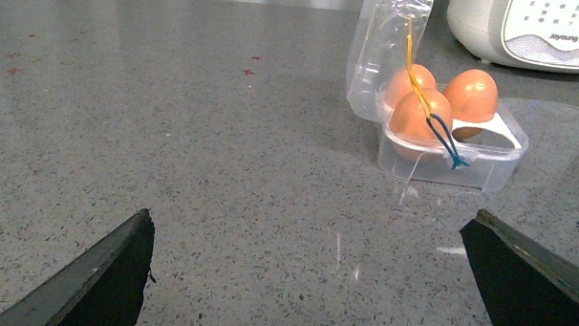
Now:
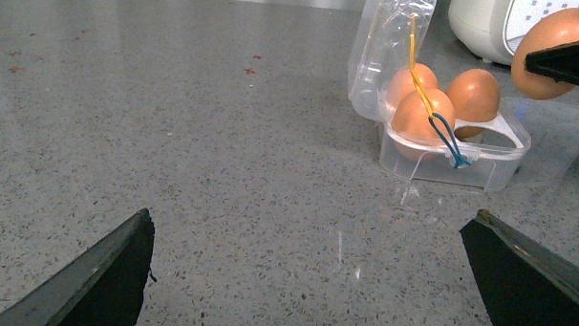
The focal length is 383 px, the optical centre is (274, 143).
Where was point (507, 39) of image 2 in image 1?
[506, 40]
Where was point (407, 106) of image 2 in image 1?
[405, 107]
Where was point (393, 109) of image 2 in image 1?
[391, 110]
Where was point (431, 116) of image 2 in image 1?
[428, 116]
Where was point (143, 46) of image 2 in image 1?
[142, 47]
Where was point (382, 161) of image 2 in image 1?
[380, 161]
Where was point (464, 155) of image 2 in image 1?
[462, 155]
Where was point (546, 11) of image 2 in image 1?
[544, 12]
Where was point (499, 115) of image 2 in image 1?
[497, 115]
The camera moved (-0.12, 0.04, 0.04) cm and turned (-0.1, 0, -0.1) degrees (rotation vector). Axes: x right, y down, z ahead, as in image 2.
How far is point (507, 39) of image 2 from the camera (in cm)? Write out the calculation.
Same point in image 1: (506, 40)
Lens distortion: small
Without the rotation = (506, 40) rotated by (0.1, 0, 0.1) degrees = (506, 40)
Parallax in x = 506 - 507 = -1 px, too small to triangulate
Depth by eye ≈ 45.2 cm
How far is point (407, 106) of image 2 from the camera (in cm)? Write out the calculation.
Same point in image 1: (405, 107)
Lens distortion: small
Without the rotation = (405, 107) rotated by (0.1, 0, 0.1) degrees = (405, 107)
Parallax in x = 405 - 407 = -2 px, too small to triangulate
Depth by eye ≈ 27.3 cm
